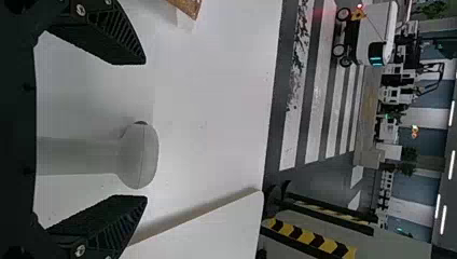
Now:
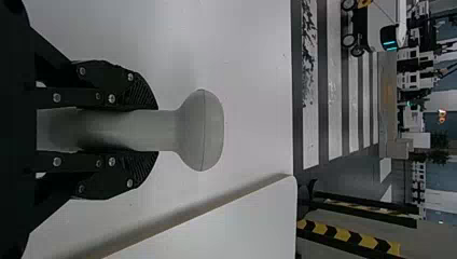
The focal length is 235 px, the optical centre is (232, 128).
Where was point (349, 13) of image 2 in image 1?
[343, 23]
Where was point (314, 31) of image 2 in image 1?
[306, 38]
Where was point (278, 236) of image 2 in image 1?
[240, 246]
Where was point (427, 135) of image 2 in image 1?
[399, 148]
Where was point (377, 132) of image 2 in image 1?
[354, 140]
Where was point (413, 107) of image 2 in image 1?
[390, 120]
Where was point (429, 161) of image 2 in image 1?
[397, 172]
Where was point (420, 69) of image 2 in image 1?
[402, 85]
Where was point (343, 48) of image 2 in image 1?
[332, 56]
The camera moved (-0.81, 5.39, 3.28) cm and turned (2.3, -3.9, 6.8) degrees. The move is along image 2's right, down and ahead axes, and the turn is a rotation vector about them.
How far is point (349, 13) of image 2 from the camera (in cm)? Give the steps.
Match in image 1: (343, 23)
Lens distortion: small
With the camera's turn undone = (343, 23) rotated by (-2.3, 3.9, -6.8) degrees = (348, 17)
Disparity in y = 17 − 13 = 4 px, too small to triangulate
Estimated depth ≈ 363.8 cm
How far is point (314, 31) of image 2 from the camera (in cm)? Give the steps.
Match in image 1: (306, 38)
Lens distortion: small
With the camera's turn undone = (306, 38) rotated by (-2.3, 3.9, -6.8) degrees = (312, 38)
Disparity in y = 38 − 31 = 7 px, too small to triangulate
Estimated depth ≈ 256.1 cm
